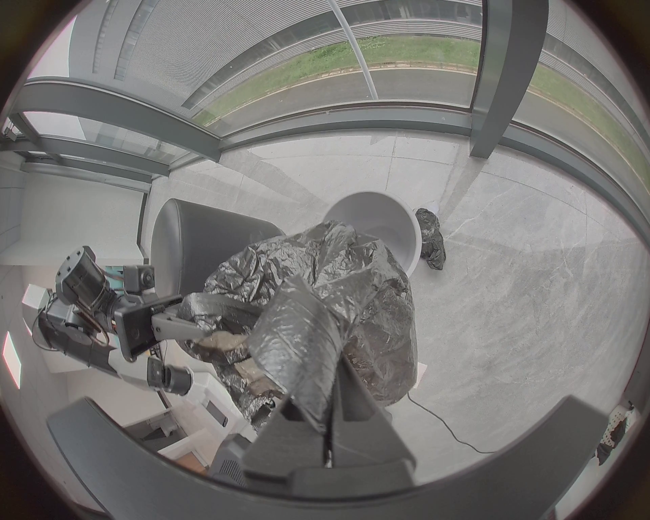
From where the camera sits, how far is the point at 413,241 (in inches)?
13.00

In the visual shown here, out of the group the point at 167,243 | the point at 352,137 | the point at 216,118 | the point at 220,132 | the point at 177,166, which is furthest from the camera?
the point at 177,166

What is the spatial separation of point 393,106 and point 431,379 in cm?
95.7

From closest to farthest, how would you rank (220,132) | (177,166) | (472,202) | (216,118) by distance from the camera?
(472,202) → (216,118) → (220,132) → (177,166)

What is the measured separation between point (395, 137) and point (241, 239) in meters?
0.624

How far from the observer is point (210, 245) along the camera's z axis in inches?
14.81

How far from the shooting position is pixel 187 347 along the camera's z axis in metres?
0.168

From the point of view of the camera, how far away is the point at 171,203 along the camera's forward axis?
34.1 cm

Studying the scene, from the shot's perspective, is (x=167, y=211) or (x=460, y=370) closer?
(x=167, y=211)

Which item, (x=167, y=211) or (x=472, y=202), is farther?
(x=472, y=202)

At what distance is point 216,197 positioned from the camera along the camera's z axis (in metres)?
1.035

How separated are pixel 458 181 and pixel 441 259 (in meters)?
0.264

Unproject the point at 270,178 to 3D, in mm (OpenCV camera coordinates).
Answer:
(-258, -405, 793)

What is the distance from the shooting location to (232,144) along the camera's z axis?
0.918 meters

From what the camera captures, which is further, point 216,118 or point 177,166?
point 177,166

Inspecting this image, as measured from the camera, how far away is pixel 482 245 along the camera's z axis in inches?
16.25

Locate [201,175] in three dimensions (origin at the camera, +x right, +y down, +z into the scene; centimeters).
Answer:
(-99.4, -70.1, 117.7)

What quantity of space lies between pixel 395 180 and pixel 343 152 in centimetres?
23.9

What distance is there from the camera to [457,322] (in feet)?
1.470

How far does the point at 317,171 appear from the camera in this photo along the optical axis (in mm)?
672

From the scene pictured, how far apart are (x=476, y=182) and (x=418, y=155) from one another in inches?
8.14

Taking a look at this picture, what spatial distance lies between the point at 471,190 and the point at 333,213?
446 millimetres

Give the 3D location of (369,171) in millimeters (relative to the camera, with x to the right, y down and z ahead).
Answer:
(164, -316, 572)
